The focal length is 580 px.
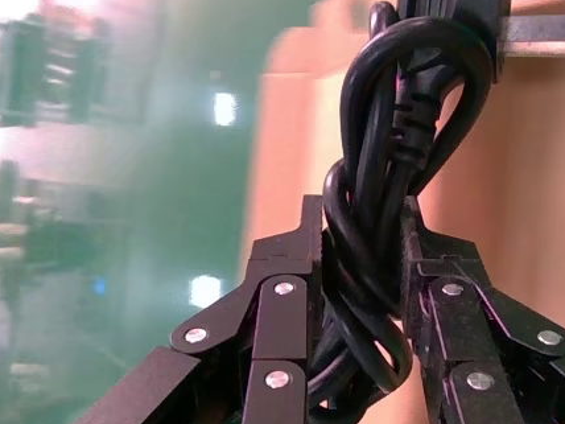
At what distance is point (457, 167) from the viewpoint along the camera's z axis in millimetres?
259

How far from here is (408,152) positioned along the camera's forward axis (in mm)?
139

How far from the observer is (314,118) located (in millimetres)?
395

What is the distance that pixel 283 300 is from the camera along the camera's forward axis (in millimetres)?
116

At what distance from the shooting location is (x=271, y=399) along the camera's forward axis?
9.2cm

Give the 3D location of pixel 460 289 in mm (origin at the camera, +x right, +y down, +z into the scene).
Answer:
(38, 17, 120)

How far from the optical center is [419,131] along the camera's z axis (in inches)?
5.40

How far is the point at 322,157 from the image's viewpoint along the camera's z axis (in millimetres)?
384

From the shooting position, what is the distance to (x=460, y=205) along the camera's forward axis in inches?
10.35

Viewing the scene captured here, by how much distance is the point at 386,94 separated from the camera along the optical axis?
0.135 metres
